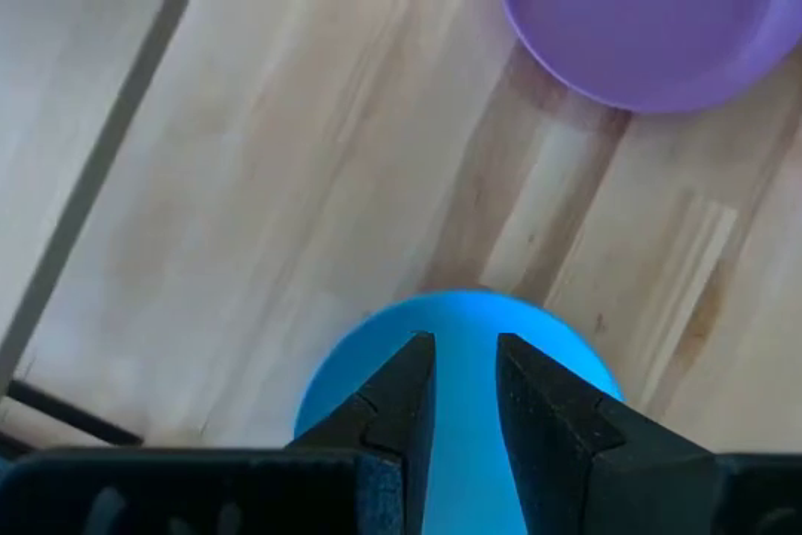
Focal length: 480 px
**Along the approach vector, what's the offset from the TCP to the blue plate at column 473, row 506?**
Looks like 14.0 centimetres.

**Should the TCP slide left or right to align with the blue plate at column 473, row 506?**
The blue plate at column 473, row 506? right.

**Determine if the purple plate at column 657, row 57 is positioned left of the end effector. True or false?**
False

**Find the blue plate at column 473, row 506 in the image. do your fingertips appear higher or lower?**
The fingertips are higher in the image.

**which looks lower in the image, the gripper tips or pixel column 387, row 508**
Pixel column 387, row 508 is lower in the image.

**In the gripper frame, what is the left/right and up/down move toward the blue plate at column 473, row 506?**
The alignment correction needed for the blue plate at column 473, row 506 in the end effector's frame is 1.8 centimetres to the right and 19.0 centimetres down.

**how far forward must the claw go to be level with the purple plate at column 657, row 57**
Looks like 23.5 centimetres.

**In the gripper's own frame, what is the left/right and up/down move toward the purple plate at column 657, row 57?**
You'd move 13.5 centimetres to the right and 8.0 centimetres up.

